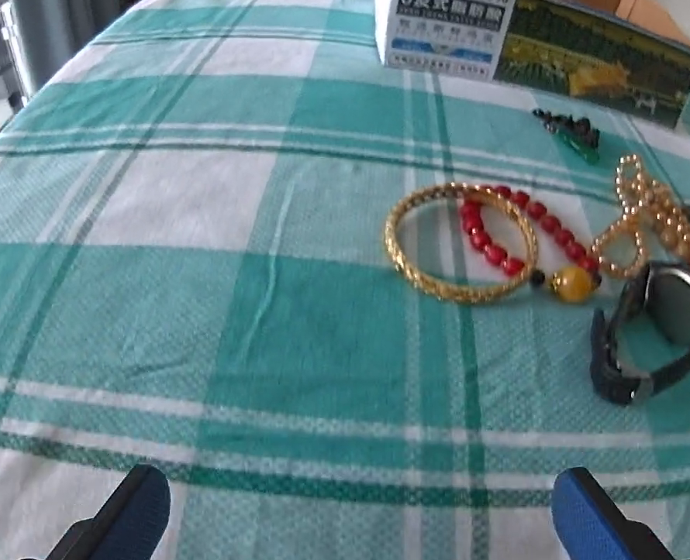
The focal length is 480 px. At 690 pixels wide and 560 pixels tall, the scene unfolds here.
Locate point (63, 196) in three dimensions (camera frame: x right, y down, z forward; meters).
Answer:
(-0.144, -0.047, 0.214)

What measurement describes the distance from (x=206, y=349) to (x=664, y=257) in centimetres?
24.1

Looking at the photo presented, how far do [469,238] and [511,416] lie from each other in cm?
8.9

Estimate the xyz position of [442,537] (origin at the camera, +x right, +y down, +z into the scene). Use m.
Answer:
(0.029, 0.077, 0.127)

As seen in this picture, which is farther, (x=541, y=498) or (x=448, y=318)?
(x=448, y=318)

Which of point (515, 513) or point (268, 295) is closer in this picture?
point (515, 513)

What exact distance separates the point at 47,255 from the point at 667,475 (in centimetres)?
27.8

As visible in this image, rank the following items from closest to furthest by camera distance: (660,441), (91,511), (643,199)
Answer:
(91,511), (660,441), (643,199)

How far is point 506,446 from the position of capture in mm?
149

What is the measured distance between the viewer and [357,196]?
0.23 m

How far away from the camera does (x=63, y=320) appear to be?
0.17 m

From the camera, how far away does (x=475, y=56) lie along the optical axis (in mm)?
324

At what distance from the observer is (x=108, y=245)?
0.637ft

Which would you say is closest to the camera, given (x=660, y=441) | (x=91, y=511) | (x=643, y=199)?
(x=91, y=511)

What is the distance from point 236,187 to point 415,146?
0.342 feet

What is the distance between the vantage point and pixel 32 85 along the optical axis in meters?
1.37

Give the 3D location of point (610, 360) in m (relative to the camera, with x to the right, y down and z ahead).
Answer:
(0.099, 0.028, 0.158)

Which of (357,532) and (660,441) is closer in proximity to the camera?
(357,532)

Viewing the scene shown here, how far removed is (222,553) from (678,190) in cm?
35.2

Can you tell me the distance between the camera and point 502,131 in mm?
289

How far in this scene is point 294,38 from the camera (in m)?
0.36

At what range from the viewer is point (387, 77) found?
1.053 feet

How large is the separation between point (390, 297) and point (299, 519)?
0.09 m
